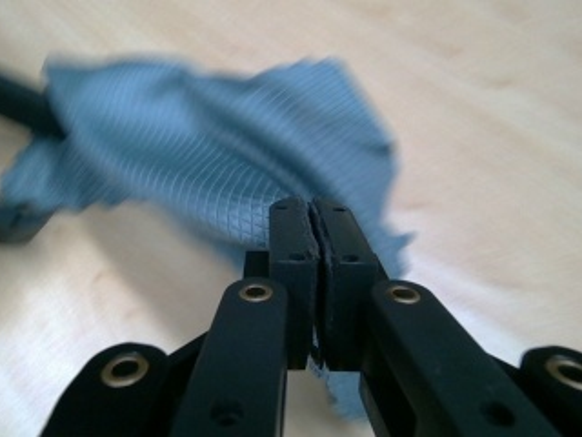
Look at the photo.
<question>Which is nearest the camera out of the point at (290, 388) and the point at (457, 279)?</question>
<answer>the point at (290, 388)</answer>
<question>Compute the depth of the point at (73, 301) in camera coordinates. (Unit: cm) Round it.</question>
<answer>~15 centimeters</answer>
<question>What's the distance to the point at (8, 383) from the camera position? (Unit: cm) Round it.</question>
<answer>~14 centimeters</answer>
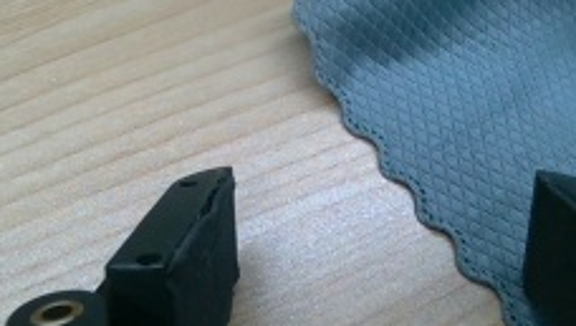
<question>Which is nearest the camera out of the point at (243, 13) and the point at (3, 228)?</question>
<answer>the point at (3, 228)</answer>
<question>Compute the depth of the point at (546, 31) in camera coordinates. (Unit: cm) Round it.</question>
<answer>~14 centimeters</answer>
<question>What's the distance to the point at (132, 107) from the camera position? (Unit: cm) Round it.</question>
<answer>~13 centimeters</answer>
